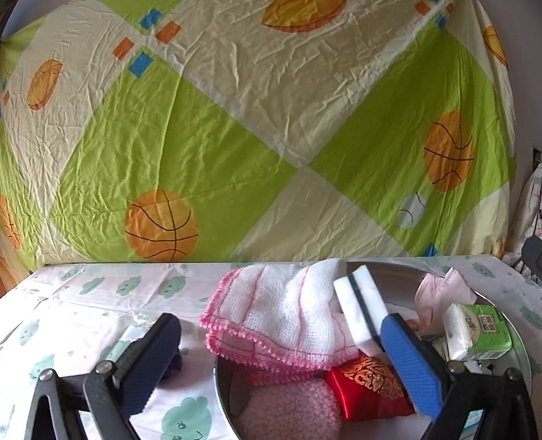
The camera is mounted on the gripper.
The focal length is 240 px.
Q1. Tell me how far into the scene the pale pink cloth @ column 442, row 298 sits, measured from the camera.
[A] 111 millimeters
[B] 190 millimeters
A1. [B] 190 millimeters

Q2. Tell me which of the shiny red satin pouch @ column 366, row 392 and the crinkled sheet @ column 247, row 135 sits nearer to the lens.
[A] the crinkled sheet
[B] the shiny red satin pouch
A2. [B] the shiny red satin pouch

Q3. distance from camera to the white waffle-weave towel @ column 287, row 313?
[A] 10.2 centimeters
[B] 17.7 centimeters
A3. [B] 17.7 centimeters

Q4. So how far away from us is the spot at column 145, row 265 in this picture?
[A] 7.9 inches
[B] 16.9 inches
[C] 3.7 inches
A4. [B] 16.9 inches

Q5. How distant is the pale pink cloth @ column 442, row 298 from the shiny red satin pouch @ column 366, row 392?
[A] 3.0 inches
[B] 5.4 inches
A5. [B] 5.4 inches

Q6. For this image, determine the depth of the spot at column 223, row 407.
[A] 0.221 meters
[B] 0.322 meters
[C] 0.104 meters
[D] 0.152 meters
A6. [C] 0.104 meters

